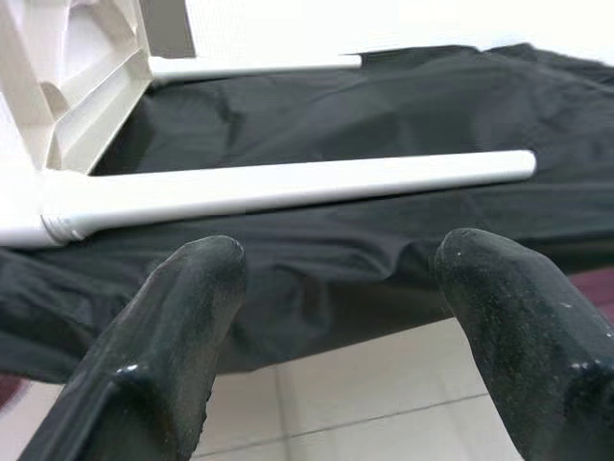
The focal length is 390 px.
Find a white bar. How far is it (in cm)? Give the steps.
Location: (182, 69)
Edges: (151, 69), (358, 67)
Apparent span = √((358 - 151)² + (69 - 67)²) = 207 px
Real span ≈ 35.3 cm
Depth = focal length · real span / apparent span = 390 · 35.3 / 207 = 66.5 cm
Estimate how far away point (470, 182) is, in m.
0.319
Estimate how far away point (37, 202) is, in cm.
24.7
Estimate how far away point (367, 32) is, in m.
0.764
